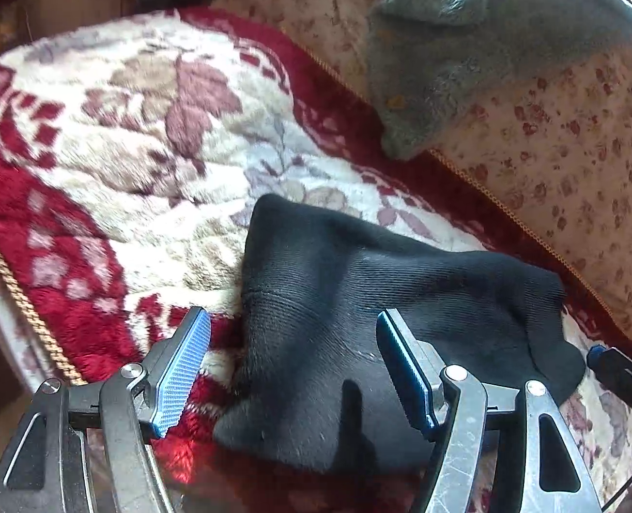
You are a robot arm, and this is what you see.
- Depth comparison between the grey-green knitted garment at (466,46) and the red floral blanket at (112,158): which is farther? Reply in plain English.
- The more distant is the grey-green knitted garment.
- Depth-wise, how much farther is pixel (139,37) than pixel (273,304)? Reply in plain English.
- Around 14.1cm, I think.
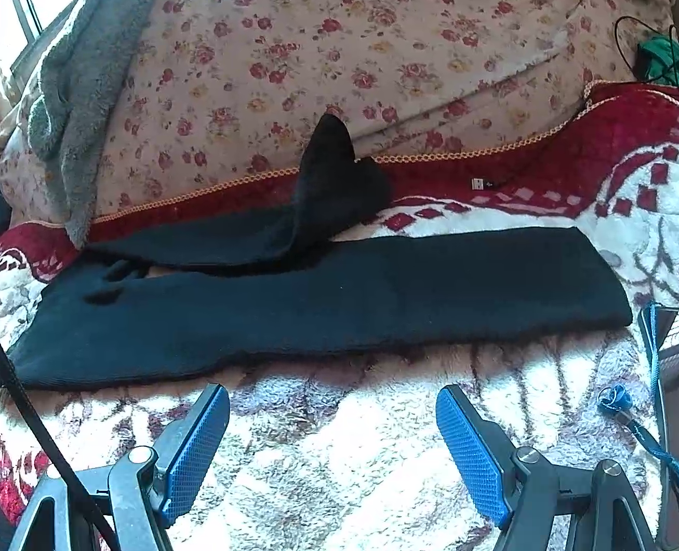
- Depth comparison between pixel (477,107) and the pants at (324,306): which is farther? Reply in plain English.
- The more distant is pixel (477,107).
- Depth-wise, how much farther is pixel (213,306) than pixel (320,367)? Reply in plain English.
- Around 4.7cm, I think.
